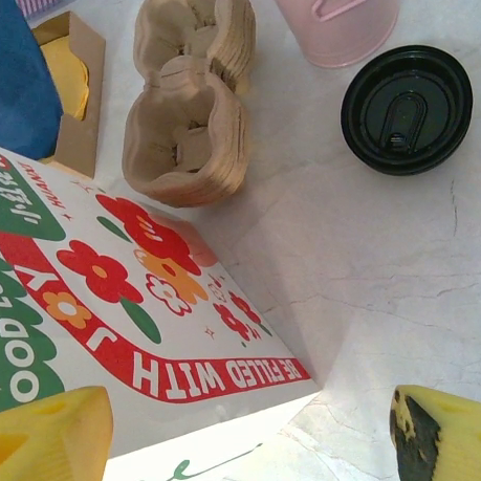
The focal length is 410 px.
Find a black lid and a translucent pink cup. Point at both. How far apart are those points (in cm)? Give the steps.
Black lid: at (408, 103), depth: about 31.1 cm
Translucent pink cup: at (337, 30), depth: about 33.3 cm
Difference across the image: about 8.3 cm
Depth difference = 33.3 - 31.1 = 2.2 cm
Distance = sqrt(difference across the image^2 + depth difference^2) = sqrt(8.3^2 + 2.2^2) = 8.6 cm
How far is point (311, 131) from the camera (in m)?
0.38
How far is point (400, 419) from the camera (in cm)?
8.7
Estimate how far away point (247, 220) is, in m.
0.39
